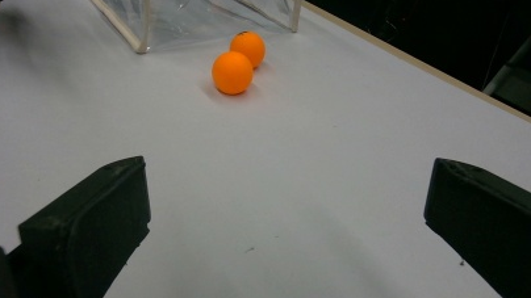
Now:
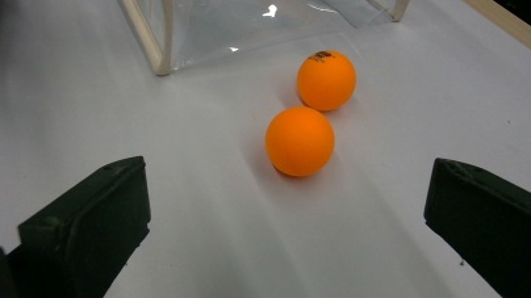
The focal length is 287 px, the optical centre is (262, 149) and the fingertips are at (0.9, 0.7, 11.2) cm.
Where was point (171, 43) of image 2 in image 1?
[147, 31]
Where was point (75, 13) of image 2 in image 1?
[72, 24]
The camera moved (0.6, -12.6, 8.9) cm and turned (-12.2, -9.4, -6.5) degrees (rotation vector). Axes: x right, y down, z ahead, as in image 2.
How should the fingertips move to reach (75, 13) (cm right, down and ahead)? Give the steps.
Match in image 1: (72, 24)
Lens distortion: small
With the camera's turn undone = (72, 24) rotated by (12.2, 9.4, 6.5) degrees = (133, -61)
Disparity in y = -61 - 13 = -74 px
Pixels from centre = -61 - 149 = -210 px
Depth = (focal length · move down - pixels from centre · move ahead) / disparity = (287 · (-12.6) - (-210) · 8.9) / (-74) = (-3616.2 - (-1869)) / (-74) = -1747.2 / (-74) = 23.6 cm
Right of the camera ≈ -15.6 cm
Down from the camera ≈ -11.3 cm
From the fingertips = (right, down, depth) - fingertips = (-15.6, -11.3, 23.6) - (0.9, 0.7, 11.2) = (-16.5, -12.0, 12.4) cm
Between the fingers? no
